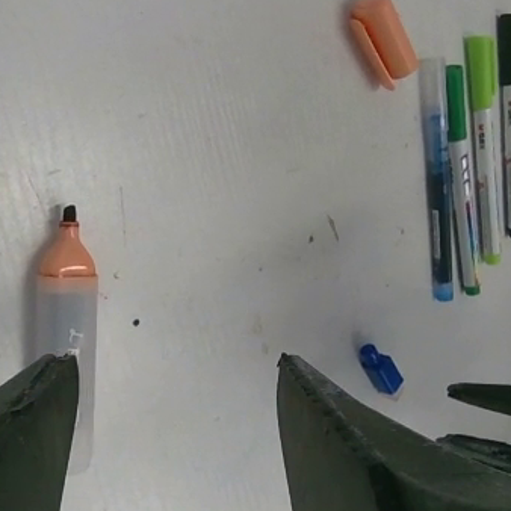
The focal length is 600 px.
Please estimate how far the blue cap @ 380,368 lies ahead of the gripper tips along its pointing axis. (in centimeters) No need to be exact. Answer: 10
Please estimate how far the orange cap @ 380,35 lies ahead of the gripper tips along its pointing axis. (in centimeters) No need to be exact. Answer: 19
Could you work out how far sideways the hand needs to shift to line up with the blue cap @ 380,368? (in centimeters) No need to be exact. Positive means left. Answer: -11
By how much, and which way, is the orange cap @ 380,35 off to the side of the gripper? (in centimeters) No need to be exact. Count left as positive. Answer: -10
